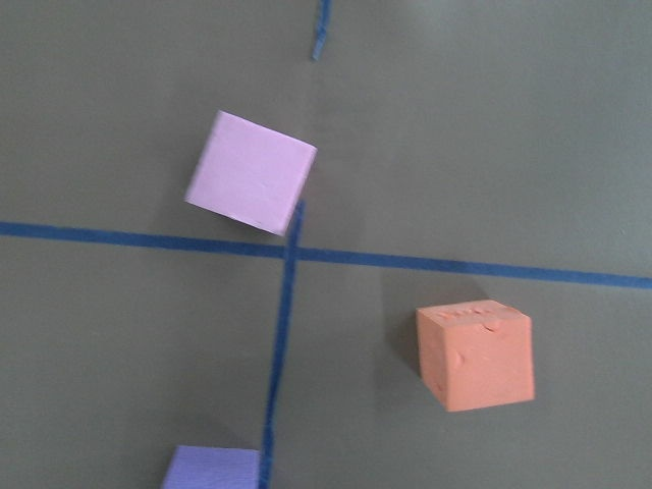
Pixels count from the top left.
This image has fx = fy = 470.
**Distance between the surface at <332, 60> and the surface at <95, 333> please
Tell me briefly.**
It comes to 264 millimeters.

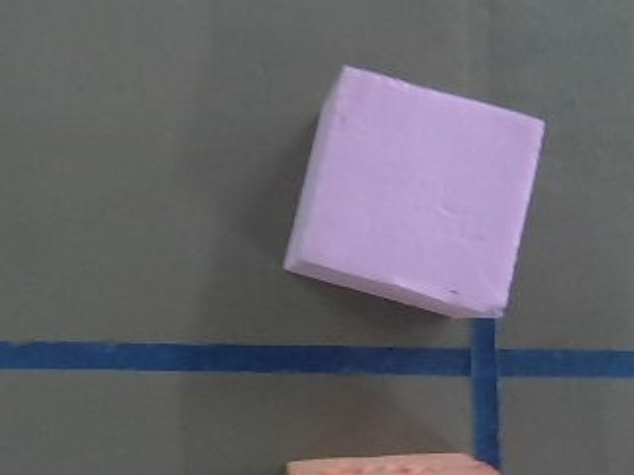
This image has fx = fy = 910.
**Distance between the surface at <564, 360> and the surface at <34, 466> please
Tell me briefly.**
It comes to 190 millimeters.

